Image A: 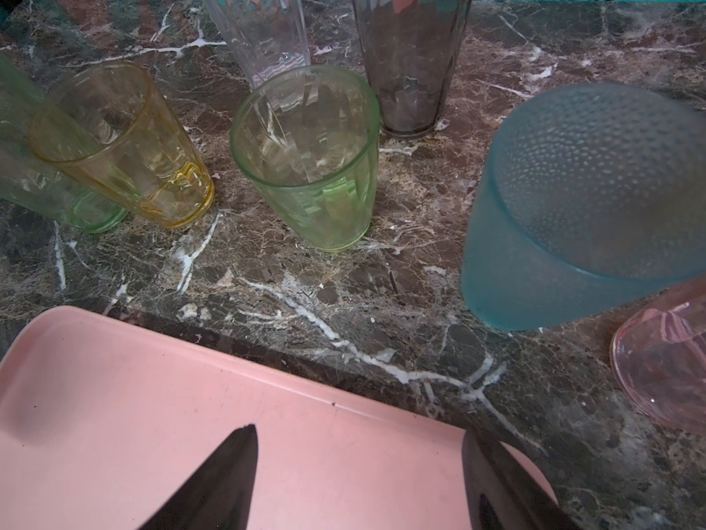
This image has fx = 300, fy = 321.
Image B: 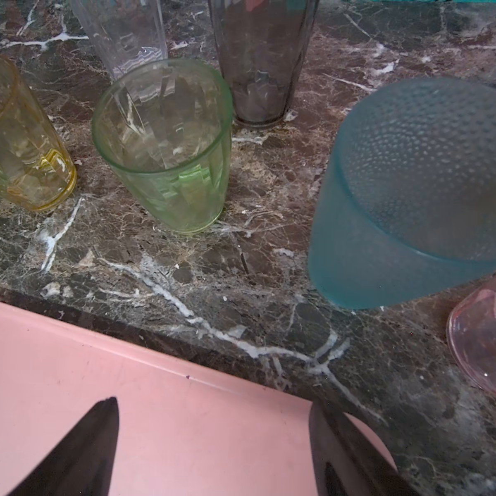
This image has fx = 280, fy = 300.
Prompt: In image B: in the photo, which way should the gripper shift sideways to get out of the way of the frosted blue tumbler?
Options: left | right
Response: left

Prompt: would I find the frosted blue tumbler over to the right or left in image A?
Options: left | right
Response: right

